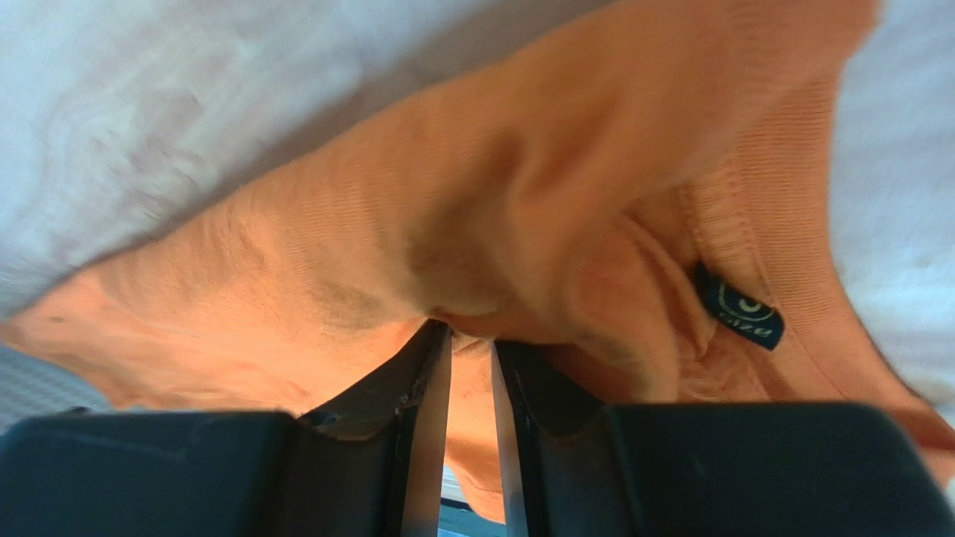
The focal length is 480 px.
gripper lateral delta to the orange cloth at pixel x=677, y=120: 3 centimetres right
the small dark label at pixel x=741, y=312 sideways distance from gripper: 6 centimetres right
